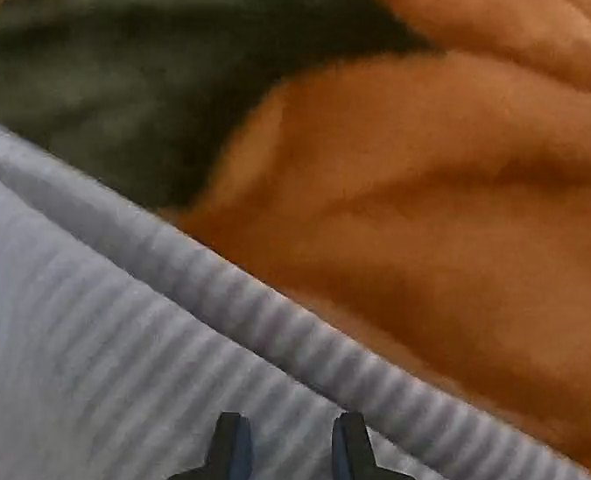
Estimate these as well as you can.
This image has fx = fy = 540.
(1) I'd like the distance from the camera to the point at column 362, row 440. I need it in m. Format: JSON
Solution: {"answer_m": 0.103}
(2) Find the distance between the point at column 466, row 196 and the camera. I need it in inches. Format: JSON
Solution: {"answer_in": 7.0}
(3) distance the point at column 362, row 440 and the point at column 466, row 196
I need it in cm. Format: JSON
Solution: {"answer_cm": 10.3}
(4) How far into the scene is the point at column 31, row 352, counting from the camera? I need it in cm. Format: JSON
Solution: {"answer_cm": 13.2}
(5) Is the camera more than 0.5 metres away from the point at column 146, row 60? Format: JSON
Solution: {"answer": false}
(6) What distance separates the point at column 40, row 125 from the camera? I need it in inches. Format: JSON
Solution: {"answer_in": 7.1}
